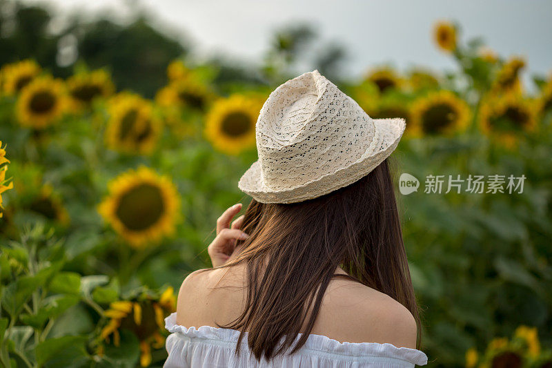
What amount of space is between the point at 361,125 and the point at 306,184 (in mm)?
179

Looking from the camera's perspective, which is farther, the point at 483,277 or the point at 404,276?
the point at 483,277

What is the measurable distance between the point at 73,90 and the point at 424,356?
2890 mm

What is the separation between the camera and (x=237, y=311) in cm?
105

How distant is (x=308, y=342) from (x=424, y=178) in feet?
5.25

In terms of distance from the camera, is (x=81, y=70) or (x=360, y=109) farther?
(x=81, y=70)

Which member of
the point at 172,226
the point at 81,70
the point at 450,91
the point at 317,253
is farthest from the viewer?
the point at 81,70

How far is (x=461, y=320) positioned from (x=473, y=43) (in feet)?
4.27

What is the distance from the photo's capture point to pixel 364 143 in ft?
3.52

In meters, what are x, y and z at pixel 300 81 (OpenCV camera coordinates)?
(0.05, -0.23, 1.18)

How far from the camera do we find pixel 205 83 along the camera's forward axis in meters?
3.55

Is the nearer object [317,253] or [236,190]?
[317,253]

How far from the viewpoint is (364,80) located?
337 cm

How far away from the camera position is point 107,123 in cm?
288

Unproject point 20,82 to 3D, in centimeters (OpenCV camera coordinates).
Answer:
(-150, -60, 312)

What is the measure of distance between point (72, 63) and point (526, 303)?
6.56 m

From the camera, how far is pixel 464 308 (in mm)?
2385

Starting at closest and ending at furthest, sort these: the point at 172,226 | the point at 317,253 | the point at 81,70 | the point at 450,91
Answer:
the point at 317,253, the point at 172,226, the point at 450,91, the point at 81,70

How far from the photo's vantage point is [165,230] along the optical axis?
7.46 ft

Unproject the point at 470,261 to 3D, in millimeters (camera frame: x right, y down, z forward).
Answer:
(983, 390, 2670)

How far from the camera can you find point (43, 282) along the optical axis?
117 cm

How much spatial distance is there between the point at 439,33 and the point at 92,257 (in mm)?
2224

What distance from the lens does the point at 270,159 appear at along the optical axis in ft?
3.53
